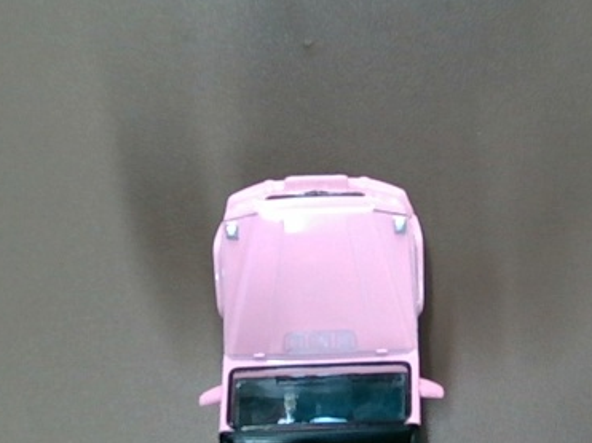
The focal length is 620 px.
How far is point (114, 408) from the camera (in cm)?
17.7
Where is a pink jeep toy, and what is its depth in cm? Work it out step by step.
Location: (319, 252)
Edge pixels: (312, 175), (322, 422)
Size in the image = √((322 - 312)² + (422 - 175)²) = 247 px
True size ≈ 5.7 cm
Distance from the camera = focal length · true size / size in the image = 620 · 5.7 / 247 = 14.3 cm
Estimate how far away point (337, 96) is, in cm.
16.0
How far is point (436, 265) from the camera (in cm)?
16.9
